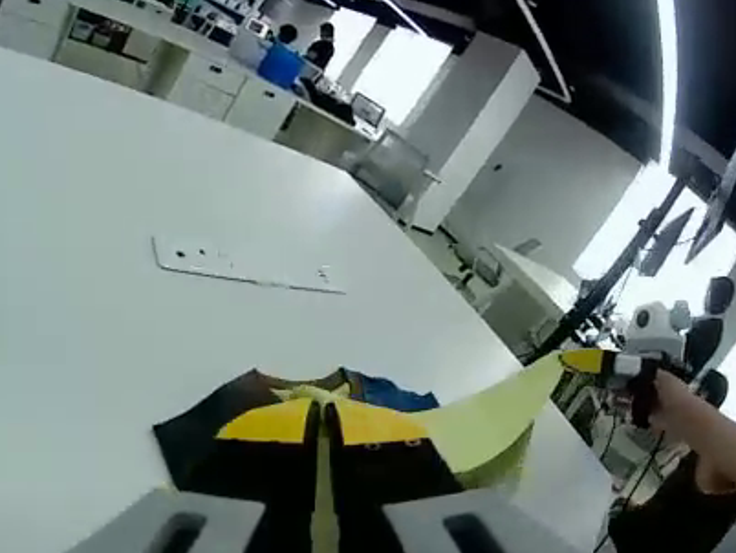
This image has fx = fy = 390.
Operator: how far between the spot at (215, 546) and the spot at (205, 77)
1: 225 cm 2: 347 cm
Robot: 1
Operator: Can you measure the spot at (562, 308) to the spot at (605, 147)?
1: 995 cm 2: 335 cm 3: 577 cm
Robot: 2
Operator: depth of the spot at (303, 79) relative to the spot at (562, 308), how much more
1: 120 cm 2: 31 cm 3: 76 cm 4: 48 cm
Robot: 4
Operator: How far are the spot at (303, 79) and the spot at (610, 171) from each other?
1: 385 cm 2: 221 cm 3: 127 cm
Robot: 1
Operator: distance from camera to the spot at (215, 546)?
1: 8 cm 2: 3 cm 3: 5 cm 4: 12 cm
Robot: 3
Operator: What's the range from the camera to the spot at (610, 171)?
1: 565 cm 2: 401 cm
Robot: 2
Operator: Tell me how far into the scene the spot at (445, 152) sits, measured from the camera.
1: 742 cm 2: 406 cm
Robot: 2
